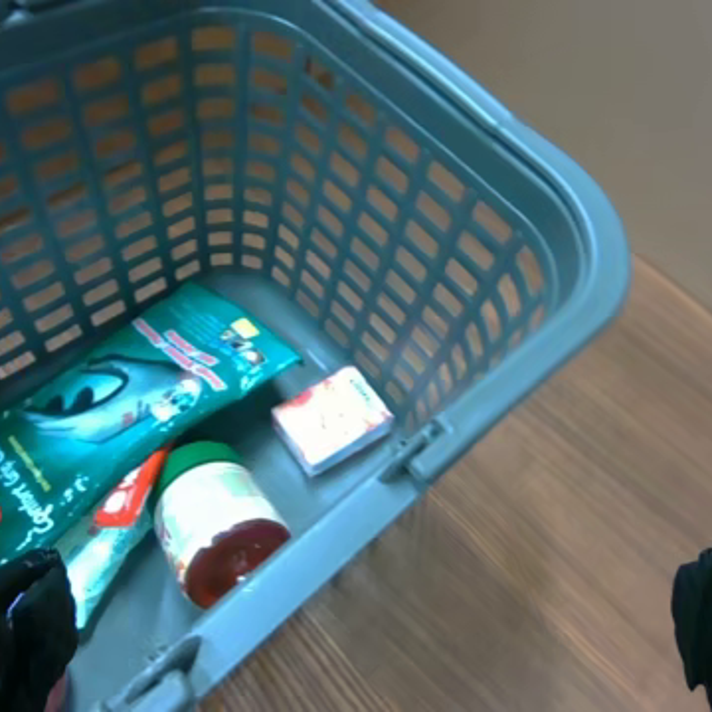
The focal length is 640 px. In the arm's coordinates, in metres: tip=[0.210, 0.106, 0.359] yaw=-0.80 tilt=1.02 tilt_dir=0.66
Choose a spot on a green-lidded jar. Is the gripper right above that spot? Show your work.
Green-lidded jar: pixel (220, 527)
Going straight down, the gripper lands: below the picture
Error right in the picture ≈ -0.040 m
Error up in the picture ≈ 0.081 m
Picture right, in the arm's axes = (cos(yaw), sin(yaw)) = (cos(-0.80), sin(-0.80)) = (0.697, -0.717)
Picture up, in the arm's axes = (-sin(yaw), cos(yaw)) = (0.717, 0.697)
Move = error right × picture right + error up × picture up = -0.040 × (0.697, -0.717) + 0.081 × (0.717, 0.697) = (0.030, 0.085) m
Goal = tip + move = (0.210, 0.106) + (0.030, 0.085) = (0.240, 0.191) m
Length of the move = √(0.030² + 0.085²) = 0.090 m
Lined up (within 0.02 m)? 0.090 ≥ 0.02, so no
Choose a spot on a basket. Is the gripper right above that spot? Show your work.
Basket: pixel (89, 155)
Going straight down, the gripper lands: below the picture
Error right in the picture ≈ -0.140 m
Error up in the picture ≈ 0.273 m
Picture right, in the arm's axes = (cos(yaw), sin(yaw)) = (cos(-0.80), sin(-0.80)) = (0.697, -0.717)
Picture up, in the arm's axes = (-sin(yaw), cos(yaw)) = (0.717, 0.697)
Move = error right × picture right + error up × picture up = -0.140 × (0.697, -0.717) + 0.273 × (0.717, 0.697) = (0.098, 0.291) m
Goal = tip + move = (0.210, 0.106) + (0.098, 0.291) = (0.308, 0.397) m
Length of the move = √(0.098² + 0.291²) = 0.307 m
Lined up (within 0.02 m)? 0.307 ≥ 0.02, so no
